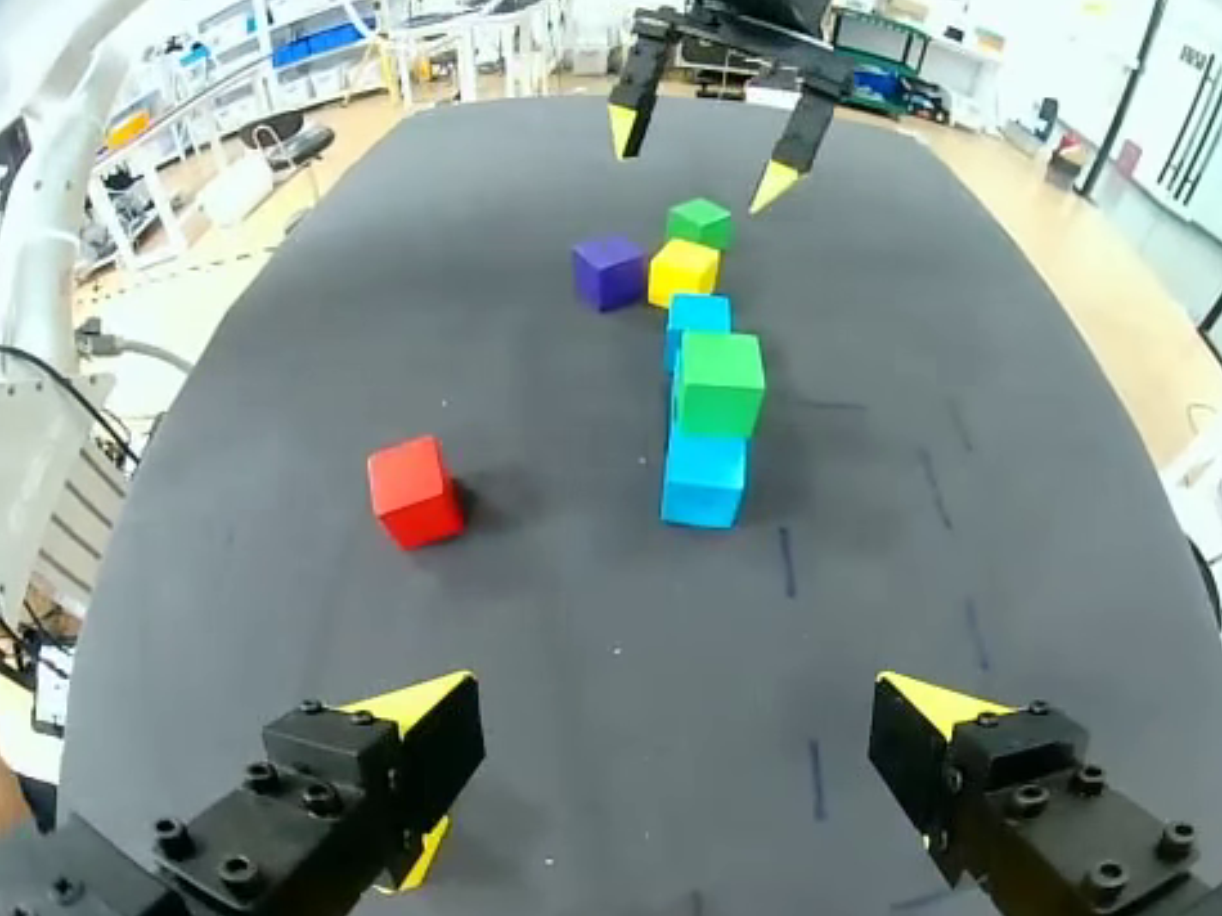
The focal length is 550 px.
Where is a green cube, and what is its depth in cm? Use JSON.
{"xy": [716, 382], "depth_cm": 19.0}
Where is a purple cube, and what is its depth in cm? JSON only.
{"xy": [608, 263], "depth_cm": 27.4}
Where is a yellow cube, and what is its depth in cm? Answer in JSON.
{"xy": [688, 266], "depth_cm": 27.8}
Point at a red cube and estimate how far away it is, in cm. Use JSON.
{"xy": [412, 490], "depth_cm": 18.6}
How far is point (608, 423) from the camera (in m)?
0.250
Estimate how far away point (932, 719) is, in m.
0.079
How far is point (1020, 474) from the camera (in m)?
0.263
